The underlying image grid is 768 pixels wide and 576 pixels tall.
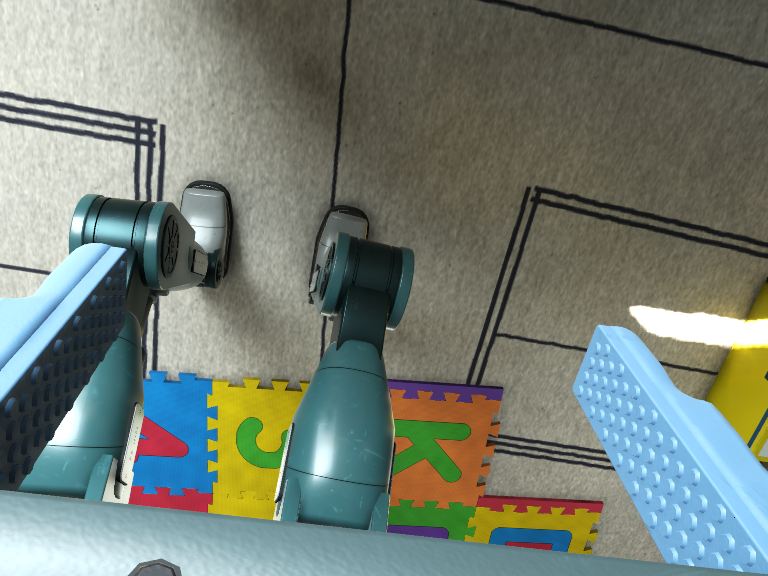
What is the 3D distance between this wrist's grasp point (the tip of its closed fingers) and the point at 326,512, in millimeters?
499

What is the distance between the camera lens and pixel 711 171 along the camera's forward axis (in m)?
1.207

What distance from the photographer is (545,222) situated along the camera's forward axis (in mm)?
1236

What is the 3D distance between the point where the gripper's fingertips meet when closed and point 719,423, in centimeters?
7.7

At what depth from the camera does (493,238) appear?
4.087 feet

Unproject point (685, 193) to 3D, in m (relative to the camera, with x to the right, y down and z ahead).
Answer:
(0.582, -0.182, 1.224)

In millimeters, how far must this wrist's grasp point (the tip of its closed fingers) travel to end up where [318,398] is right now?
513

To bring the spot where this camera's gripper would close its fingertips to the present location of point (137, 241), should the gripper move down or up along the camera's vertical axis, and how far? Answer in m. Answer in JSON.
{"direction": "up", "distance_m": 0.059}

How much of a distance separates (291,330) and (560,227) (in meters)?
0.580

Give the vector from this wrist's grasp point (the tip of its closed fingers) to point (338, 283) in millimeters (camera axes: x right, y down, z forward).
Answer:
(-47, -14, 565)

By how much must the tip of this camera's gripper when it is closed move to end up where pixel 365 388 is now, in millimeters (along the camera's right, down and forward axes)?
(-15, 96, 508)

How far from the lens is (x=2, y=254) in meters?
1.211

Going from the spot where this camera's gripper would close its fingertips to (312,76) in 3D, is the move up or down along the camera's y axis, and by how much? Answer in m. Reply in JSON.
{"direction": "up", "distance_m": 0.374}

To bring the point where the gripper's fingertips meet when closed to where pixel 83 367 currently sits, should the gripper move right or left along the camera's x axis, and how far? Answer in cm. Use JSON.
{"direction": "left", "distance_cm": 5.4}

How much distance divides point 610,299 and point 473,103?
1.663ft

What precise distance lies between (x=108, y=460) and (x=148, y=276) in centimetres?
20.8

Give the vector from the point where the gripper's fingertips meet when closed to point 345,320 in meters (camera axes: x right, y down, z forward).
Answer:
(-0.038, 0.027, 0.551)

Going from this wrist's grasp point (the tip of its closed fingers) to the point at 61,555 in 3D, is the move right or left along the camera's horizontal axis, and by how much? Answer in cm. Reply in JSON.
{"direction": "left", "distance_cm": 2.4}

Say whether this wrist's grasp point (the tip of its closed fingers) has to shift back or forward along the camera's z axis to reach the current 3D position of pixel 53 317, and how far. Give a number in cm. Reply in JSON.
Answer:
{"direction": "back", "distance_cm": 4.2}

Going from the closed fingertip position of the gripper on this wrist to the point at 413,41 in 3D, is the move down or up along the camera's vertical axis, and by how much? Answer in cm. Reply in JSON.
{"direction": "up", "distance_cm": 42.8}
